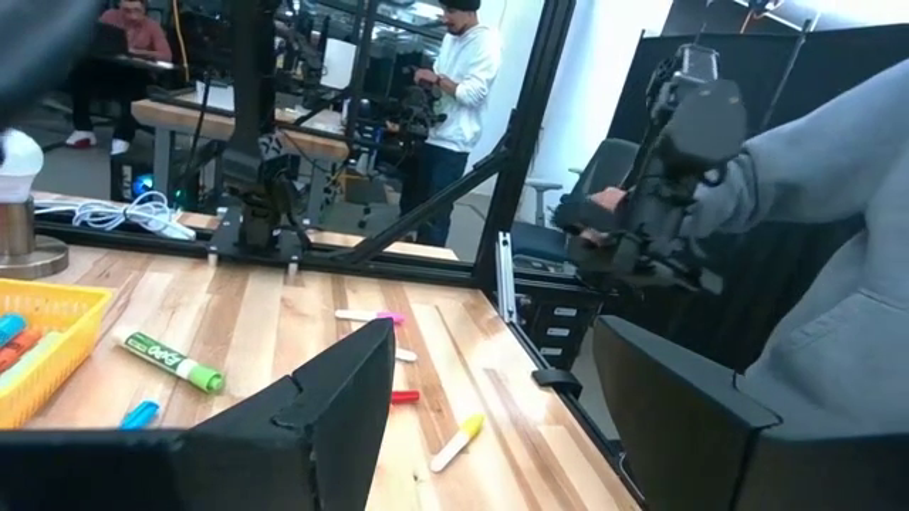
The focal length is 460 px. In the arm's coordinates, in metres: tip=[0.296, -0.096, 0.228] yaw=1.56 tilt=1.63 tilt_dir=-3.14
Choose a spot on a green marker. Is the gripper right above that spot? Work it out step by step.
Green marker: pixel (172, 361)
Where the gripper would land: below the image
Error right in the image: about -0.234 m
Error up in the image: about 0.268 m
Image right, in the arm's axes = (cos(yaw), sin(yaw)) = (cos(1.56), sin(1.56)) = (0.011, 1.000)
Image up, in the arm's axes = (-sin(yaw), cos(yaw)) = (-1.000, 0.011)
Move = error right * image right + error up * image up = -0.234 * (0.011, 1.000) + 0.268 * (-1.000, 0.011) = (-0.271, -0.231) m
Target = tip + move = (0.296, -0.096) + (-0.271, -0.231) = (0.025, -0.327) m
Length of the move = sqrt((-0.271)^2 + (-0.231)^2) = 0.356 m
Lined up (within 0.02 m)? 0.356 >= 0.02, so no
